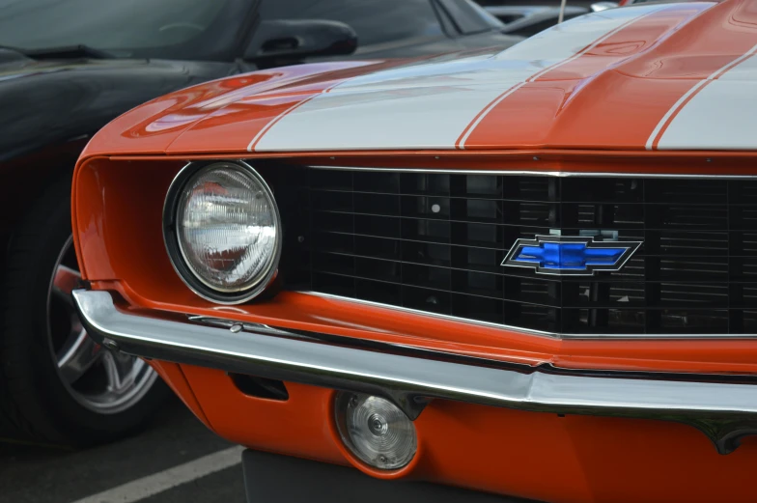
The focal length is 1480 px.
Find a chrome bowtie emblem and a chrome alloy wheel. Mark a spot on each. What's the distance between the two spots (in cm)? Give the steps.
Chrome bowtie emblem: pixel (570, 255), depth: about 182.3 cm
Chrome alloy wheel: pixel (85, 354), depth: about 286.6 cm
Difference across the image: about 82.9 cm
Depth difference = 286.6 - 182.3 = 104.3 cm
Distance = sqrt(difference across the image^2 + depth difference^2) = sqrt(82.9^2 + 104.3^2) = 133.2 cm
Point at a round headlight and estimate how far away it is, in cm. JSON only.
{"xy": [223, 231], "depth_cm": 206.9}
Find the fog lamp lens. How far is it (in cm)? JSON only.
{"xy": [376, 431], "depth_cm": 198.9}
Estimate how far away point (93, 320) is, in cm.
215.6
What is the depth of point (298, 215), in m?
2.08
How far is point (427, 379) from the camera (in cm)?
184.6
